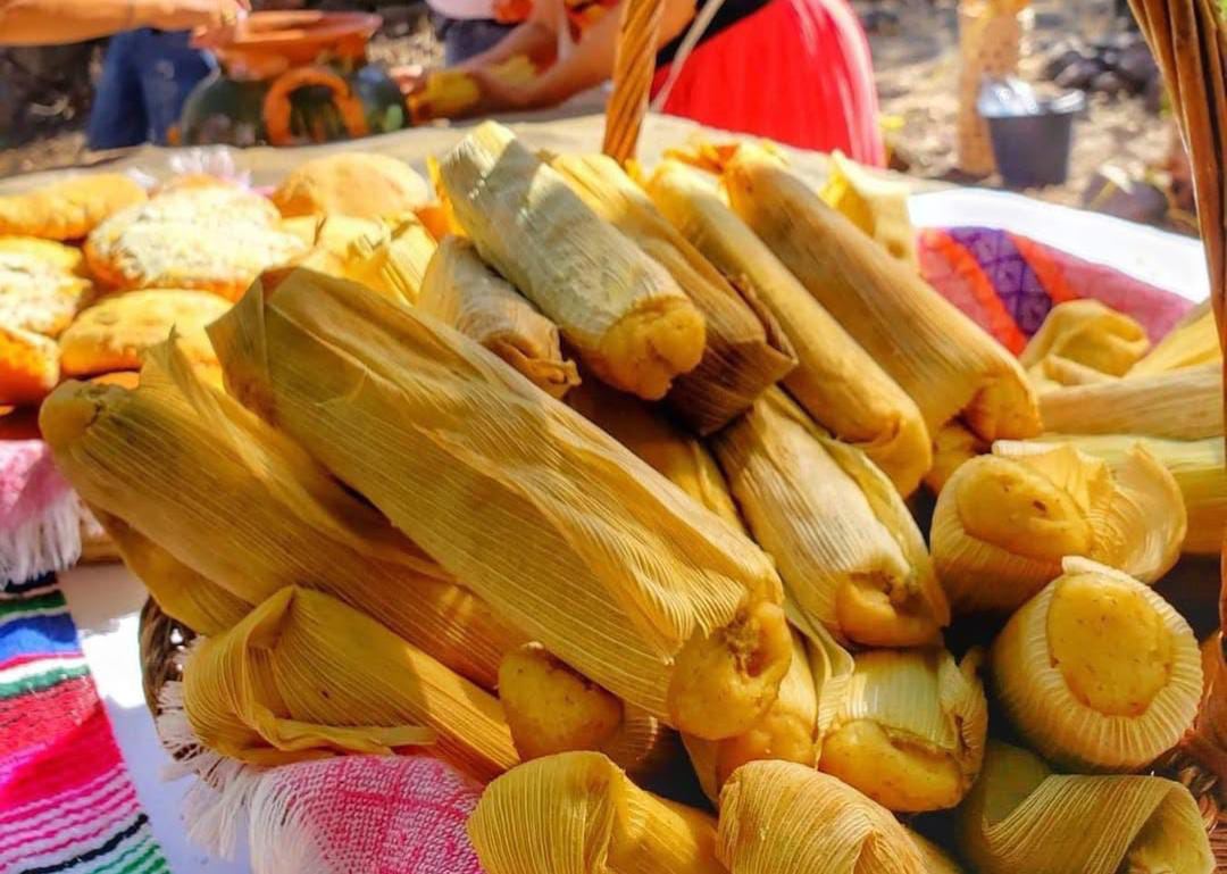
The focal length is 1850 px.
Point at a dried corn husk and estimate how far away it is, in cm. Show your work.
Location: (516, 491)
Edges: (245, 300), (776, 688)
Size in the image = sqrt((776 - 245)**2 + (688 - 300)**2) = 658 px
True size ~ 16.0 cm
Depth = focal length * true size / size in the image = 1850 * 16.0 / 658 = 45.0 cm
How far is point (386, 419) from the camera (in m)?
0.458
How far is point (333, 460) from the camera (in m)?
0.465
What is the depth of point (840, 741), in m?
0.443
